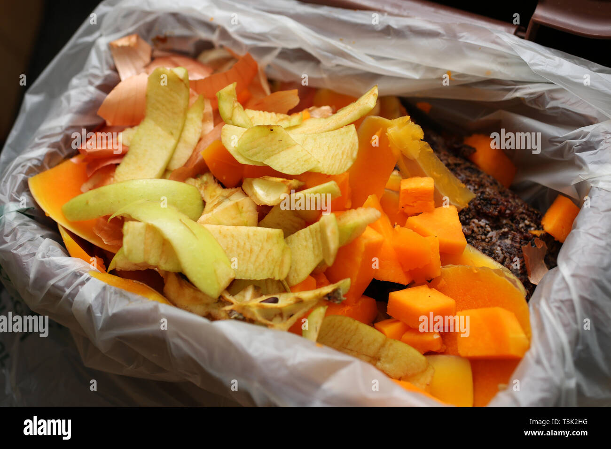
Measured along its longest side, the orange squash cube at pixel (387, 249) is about 4.1cm.
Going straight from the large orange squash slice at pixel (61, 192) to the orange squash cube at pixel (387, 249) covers 16.7cm.
